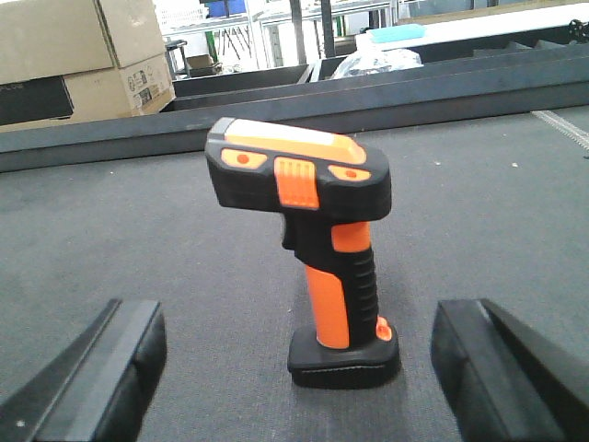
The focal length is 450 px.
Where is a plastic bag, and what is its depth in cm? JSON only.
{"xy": [363, 62], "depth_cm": 154.3}
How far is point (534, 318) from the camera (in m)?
0.357
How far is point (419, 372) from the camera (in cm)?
32.5
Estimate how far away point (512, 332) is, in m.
0.091
